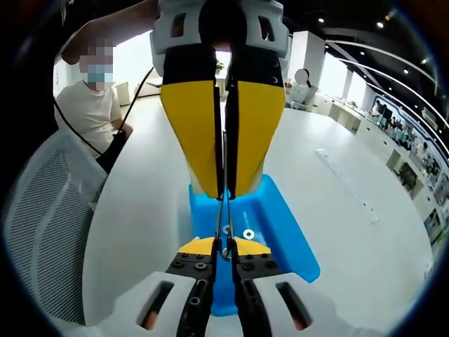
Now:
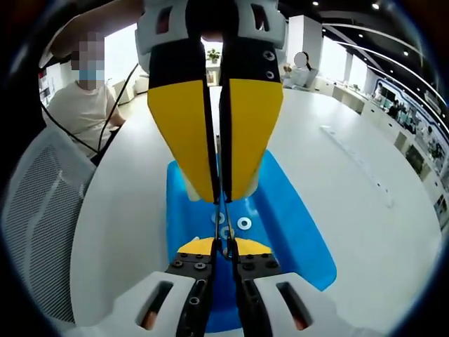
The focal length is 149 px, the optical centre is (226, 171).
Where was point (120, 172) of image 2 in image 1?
[132, 182]
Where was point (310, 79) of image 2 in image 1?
[309, 96]
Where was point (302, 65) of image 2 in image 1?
[302, 82]
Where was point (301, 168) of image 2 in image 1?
[295, 189]
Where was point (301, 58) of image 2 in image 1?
[301, 75]
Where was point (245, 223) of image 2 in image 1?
[249, 234]
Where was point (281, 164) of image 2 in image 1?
[278, 185]
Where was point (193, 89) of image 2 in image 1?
moved
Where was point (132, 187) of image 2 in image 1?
[146, 197]
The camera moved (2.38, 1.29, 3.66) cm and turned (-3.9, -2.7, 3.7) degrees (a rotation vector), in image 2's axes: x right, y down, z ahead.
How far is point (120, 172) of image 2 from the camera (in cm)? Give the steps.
Match in image 1: (132, 182)
Lens distortion: too large to triangulate
Estimated depth ≈ 22.1 cm
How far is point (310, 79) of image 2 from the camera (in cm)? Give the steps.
Match in image 1: (309, 96)
Lens distortion: too large to triangulate
Estimated depth ≈ 155.3 cm
